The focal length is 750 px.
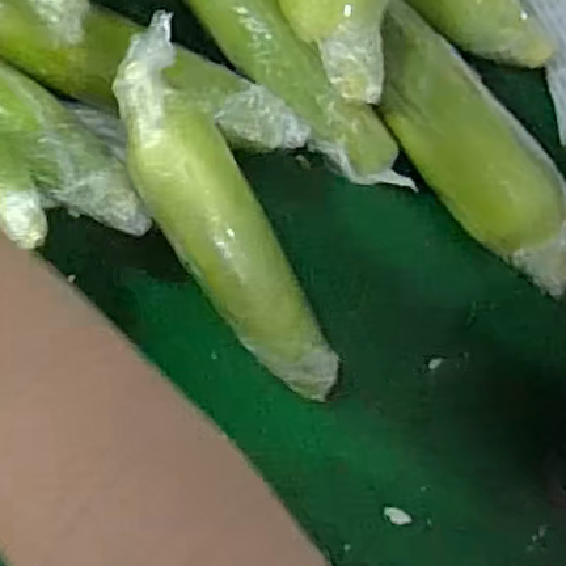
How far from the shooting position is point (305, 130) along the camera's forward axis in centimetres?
44.3

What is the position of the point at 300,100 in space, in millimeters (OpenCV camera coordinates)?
(8, -107, 440)

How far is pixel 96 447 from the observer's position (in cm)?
20.5

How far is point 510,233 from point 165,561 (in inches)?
13.28

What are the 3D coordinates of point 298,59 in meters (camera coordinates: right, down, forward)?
(0.006, -0.128, 0.430)

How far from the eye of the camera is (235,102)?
43.4cm

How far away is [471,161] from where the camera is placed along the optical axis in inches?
18.32

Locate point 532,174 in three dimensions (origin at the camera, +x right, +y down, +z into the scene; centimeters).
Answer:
(13.8, -6.4, 46.2)

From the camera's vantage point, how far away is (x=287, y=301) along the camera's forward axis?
1.468 feet

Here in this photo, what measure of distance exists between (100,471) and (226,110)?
0.907 ft

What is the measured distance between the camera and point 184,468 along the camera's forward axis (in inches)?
7.94

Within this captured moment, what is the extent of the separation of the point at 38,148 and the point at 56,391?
225 millimetres

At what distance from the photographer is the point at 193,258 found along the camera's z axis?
421 millimetres

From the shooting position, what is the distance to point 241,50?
438 mm

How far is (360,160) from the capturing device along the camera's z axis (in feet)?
1.48
